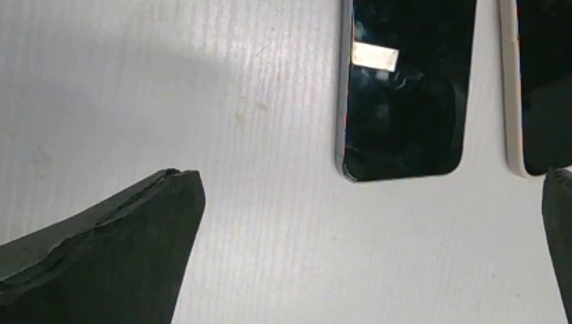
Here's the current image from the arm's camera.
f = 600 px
What's the depth to the spot at 247,190? Round it. Answer: Roughly 28 cm
Find the distance between the spot at 546,93 and the camera. Round it. Answer: Roughly 31 cm
What's the camera depth reading for the spot at 3,83? Round it. Answer: Roughly 23 cm
Checking: how far is the spot at 549,58 from the spot at 546,93? Round it. Answer: Roughly 2 cm
Distance, the spot at 341,155 to the spot at 496,57? Round it. Answer: Roughly 10 cm
what is distance of the spot at 496,57 to the camera
Round it. Answer: Roughly 31 cm
The spot at 418,3 is how far from the camera? Round it. Answer: Roughly 27 cm
What's the camera's distance to the spot at 341,155? Round it. Answer: Roughly 28 cm
